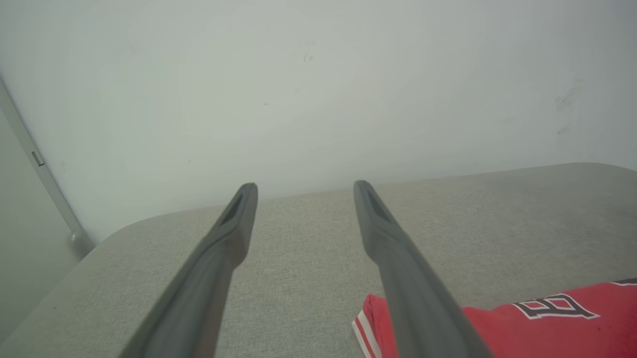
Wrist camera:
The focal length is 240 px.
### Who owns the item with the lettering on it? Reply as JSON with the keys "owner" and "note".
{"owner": null, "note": "The photo doesn't show who owns it, so I can't tell."}

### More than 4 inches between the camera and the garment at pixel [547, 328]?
yep

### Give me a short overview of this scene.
Two grey gripper fingers reach in from the bottom of the view over a greyish surface with rounded corners. A piece of red fabric with white stripes and dark, white-edged lettering lies at the lower right. Behind the surface is a plain pale wall.

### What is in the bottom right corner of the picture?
A red garment, perhaps a jersey

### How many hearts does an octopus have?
An octopus has three hearts.

